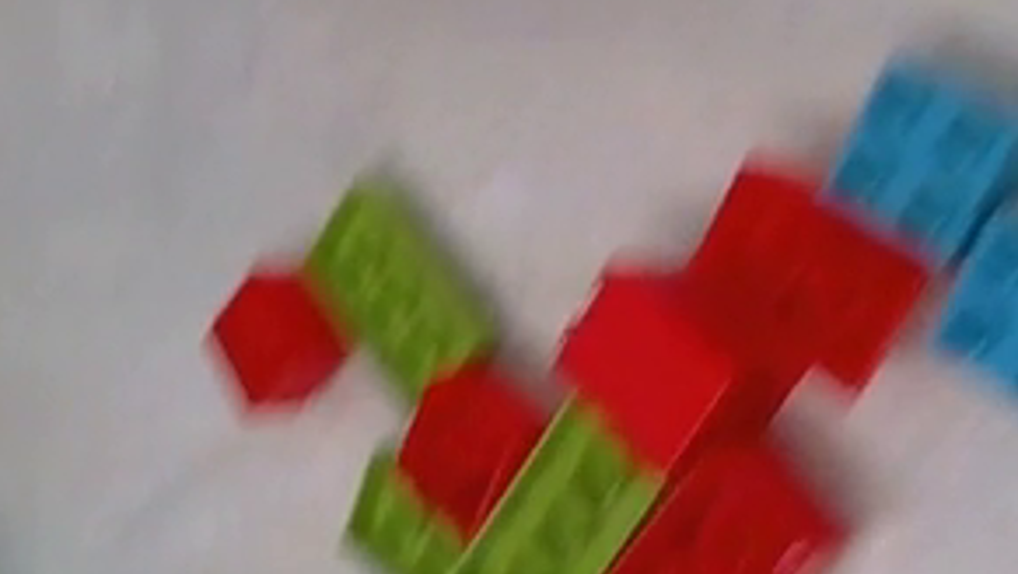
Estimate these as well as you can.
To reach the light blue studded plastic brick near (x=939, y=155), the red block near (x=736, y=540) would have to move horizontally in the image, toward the right.
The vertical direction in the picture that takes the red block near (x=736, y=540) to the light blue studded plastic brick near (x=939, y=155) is up.
